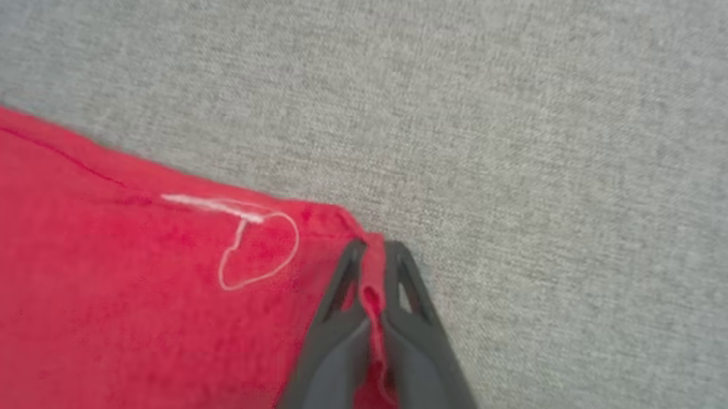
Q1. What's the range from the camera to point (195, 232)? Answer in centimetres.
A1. 11.3 centimetres.

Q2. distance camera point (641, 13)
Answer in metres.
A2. Estimated at 0.133 metres.

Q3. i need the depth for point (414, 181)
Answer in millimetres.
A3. That's 122 millimetres.

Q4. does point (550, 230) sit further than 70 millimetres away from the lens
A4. yes

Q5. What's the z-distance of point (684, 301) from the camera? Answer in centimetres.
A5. That's 11.4 centimetres.

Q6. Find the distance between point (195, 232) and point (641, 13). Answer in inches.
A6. Somewhere around 5.5 inches.

